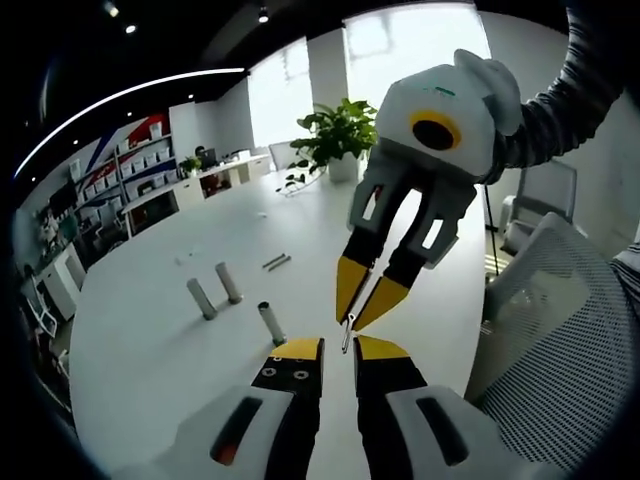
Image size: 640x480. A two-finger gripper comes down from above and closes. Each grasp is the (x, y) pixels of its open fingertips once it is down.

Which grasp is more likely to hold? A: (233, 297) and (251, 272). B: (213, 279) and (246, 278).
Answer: B

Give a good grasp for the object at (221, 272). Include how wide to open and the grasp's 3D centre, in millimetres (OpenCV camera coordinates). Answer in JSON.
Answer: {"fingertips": [[216, 287], [239, 276]], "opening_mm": 41, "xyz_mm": [-158, 57, 287]}

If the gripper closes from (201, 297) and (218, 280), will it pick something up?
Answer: No

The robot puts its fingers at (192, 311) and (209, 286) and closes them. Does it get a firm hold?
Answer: Yes

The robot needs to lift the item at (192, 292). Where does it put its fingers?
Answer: [[189, 305], [211, 291]]

